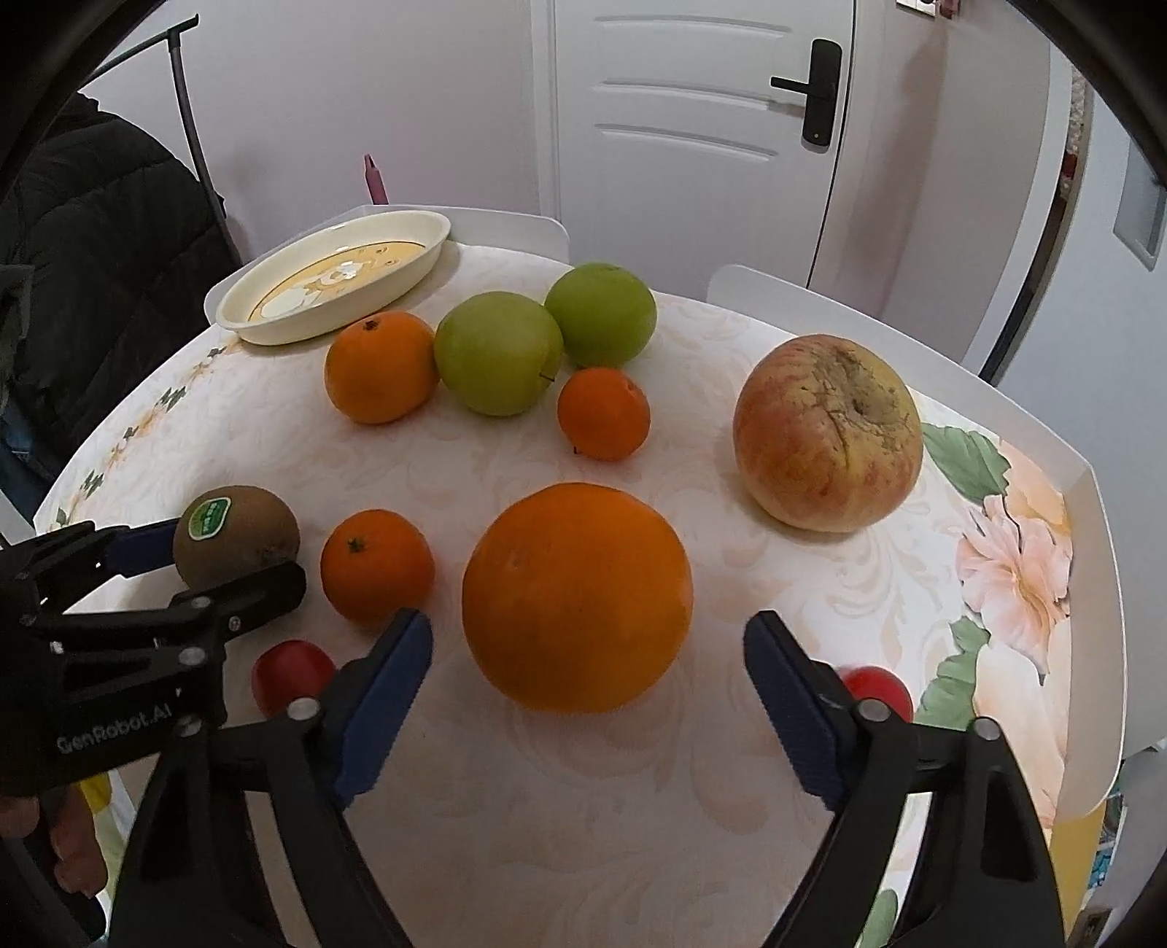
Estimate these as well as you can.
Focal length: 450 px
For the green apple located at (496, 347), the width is 2 inches.
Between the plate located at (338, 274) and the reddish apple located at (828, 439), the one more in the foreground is the reddish apple.
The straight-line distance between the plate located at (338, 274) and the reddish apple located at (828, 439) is 15 inches.
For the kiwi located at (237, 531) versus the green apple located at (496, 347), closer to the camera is the kiwi.
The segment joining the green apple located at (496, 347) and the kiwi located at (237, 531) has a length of 5 inches.
